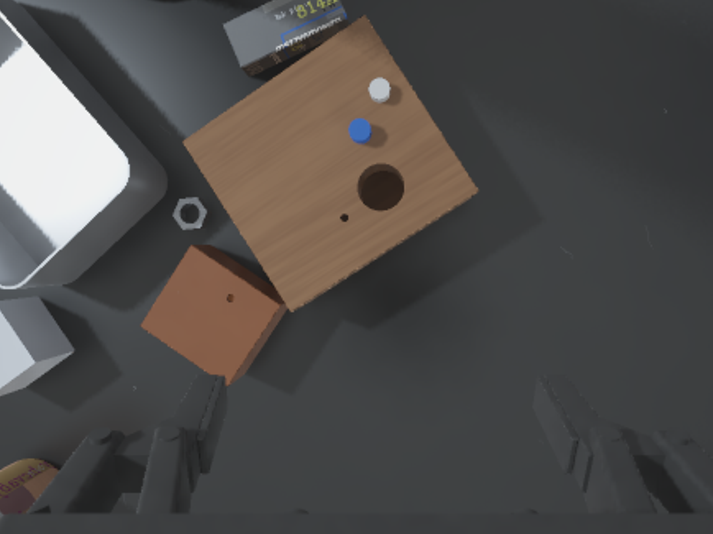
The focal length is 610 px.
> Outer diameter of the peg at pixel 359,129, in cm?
1
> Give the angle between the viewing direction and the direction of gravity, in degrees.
5
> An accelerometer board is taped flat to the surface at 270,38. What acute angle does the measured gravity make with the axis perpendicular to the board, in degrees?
0
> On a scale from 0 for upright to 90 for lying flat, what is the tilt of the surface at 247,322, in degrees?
90
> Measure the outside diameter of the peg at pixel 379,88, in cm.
1
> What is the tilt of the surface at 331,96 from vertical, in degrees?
90
